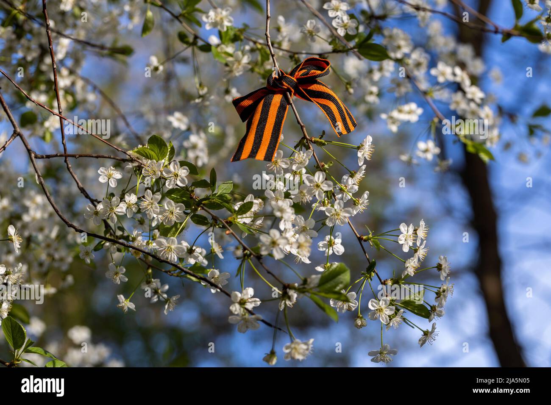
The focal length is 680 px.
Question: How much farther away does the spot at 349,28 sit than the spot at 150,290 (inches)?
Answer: 5.0 inches more distance.

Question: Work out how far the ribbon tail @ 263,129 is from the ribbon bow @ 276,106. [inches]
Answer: 1.1 inches or so.

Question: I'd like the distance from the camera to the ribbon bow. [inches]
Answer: Its depth is about 24.2 inches.

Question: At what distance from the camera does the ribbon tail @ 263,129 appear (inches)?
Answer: It's about 23.7 inches away.

